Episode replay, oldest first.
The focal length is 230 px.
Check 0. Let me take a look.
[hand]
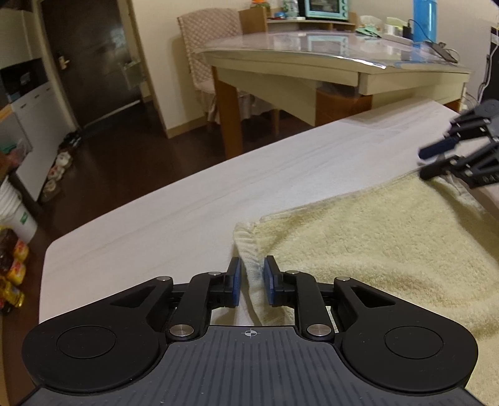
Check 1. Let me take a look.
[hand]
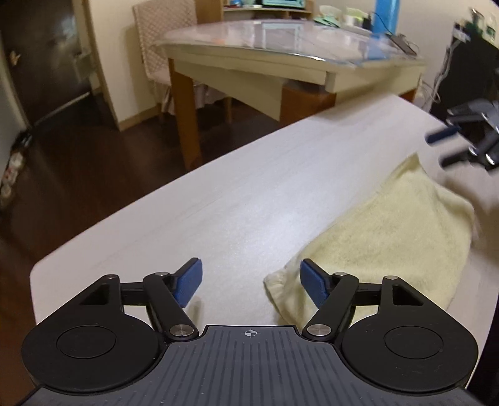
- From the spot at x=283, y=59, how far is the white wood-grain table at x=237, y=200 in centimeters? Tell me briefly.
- About 27.7 cm, straight-line.
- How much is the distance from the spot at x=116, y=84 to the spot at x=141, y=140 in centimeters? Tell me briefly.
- Straight line: 47.1 cm.
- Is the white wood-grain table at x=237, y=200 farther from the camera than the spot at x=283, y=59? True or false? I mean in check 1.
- False.
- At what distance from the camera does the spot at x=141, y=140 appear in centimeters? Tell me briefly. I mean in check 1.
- I'd estimate 142.5 cm.
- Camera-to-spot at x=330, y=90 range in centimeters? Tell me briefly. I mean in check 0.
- About 36.4 cm.
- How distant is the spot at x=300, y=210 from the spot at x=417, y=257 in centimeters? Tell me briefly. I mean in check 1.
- About 13.5 cm, straight-line.
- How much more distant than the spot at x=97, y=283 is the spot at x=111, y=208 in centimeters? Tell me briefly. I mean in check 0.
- About 105.1 cm further away.
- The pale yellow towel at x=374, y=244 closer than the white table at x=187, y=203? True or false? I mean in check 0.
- True.
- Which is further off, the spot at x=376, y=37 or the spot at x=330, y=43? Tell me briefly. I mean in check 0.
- I'd go with the spot at x=376, y=37.
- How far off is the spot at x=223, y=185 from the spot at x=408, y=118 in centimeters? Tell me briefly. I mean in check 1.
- roughly 42.1 cm
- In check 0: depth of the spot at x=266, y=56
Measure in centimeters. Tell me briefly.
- That's 37.7 cm.
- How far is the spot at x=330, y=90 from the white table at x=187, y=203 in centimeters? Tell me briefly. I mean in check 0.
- approx 31.8 cm
